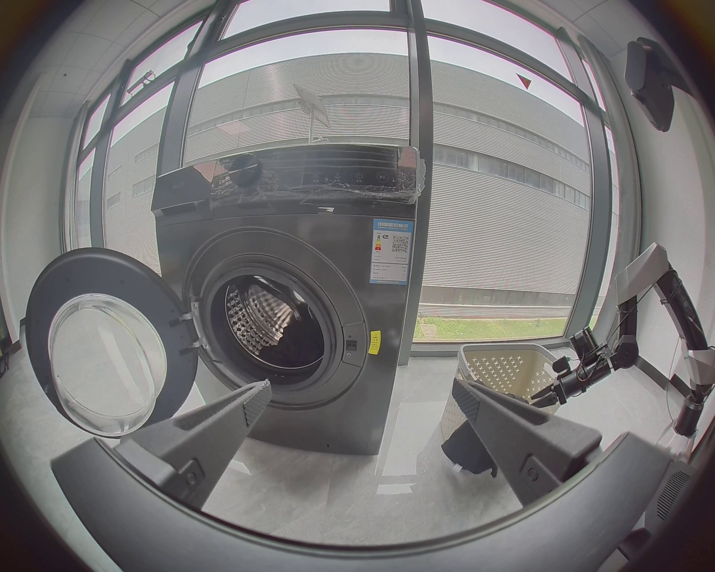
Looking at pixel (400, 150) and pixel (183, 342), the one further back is pixel (183, 342).
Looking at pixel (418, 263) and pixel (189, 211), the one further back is pixel (418, 263).
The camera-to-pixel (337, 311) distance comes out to 371 millimeters.
